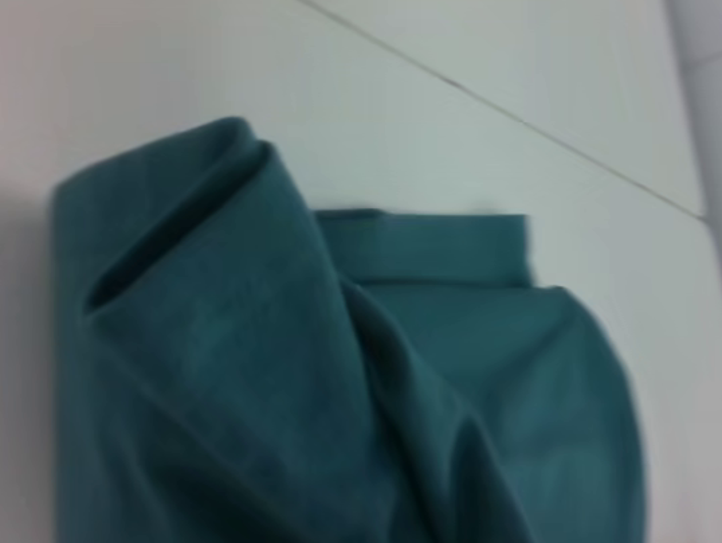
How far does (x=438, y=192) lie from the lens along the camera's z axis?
48.2 centimetres

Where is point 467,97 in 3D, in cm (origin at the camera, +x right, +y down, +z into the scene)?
(7.0, -11.4, 54.0)

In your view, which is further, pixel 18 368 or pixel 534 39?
pixel 534 39

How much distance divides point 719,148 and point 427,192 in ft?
1.84

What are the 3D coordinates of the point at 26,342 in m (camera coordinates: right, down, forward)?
(-0.109, 0.023, 0.265)

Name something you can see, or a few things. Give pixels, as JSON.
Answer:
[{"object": "shirt", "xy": [326, 422]}]

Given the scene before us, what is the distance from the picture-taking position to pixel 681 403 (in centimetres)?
68.5

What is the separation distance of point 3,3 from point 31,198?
0.07m

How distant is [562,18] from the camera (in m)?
0.71

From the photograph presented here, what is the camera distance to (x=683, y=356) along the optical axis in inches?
28.27

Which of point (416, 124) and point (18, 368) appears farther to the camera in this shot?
point (416, 124)

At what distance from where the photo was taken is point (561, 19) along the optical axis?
702 millimetres

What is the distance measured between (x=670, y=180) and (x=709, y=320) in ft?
0.46

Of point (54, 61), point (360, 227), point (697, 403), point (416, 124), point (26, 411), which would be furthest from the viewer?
point (697, 403)

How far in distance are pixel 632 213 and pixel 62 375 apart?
0.57 meters

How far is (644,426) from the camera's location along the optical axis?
61.9 cm

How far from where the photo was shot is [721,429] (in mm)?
743

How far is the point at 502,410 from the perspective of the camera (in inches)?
16.91
